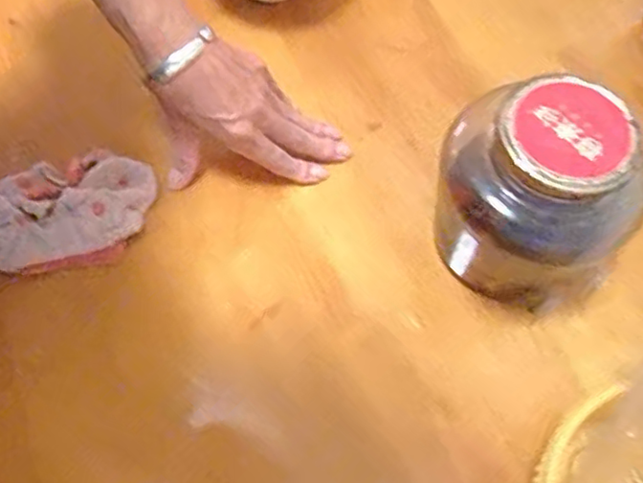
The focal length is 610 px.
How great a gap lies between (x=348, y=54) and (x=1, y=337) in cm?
37.9

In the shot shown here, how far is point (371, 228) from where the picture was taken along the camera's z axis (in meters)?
0.482

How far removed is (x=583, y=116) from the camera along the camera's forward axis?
356mm

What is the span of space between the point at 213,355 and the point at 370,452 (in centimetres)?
12.9

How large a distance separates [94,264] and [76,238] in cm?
2.6

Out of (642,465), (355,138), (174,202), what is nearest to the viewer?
(642,465)

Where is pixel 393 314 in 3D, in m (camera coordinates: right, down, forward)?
(0.054, 0.054, 0.455)

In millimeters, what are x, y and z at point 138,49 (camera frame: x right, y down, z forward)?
(-119, -124, 398)

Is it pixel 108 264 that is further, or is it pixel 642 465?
pixel 108 264

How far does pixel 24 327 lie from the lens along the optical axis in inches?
17.21

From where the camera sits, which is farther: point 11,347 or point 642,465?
point 11,347

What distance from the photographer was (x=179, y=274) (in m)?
0.454

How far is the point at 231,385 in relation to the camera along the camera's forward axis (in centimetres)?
43.2

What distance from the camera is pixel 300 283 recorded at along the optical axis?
461 mm

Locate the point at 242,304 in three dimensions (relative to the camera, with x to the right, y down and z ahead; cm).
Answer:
(-5.8, 4.6, 45.1)

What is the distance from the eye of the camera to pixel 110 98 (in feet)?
1.773

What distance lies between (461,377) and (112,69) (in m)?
0.388

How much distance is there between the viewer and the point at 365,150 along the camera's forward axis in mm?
518

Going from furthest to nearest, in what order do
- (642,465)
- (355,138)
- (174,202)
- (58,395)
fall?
(355,138), (174,202), (58,395), (642,465)

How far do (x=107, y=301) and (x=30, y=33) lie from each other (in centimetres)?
27.4

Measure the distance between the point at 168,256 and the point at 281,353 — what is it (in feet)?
0.365

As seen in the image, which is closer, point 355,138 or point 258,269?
point 258,269

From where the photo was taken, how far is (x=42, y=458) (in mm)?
409
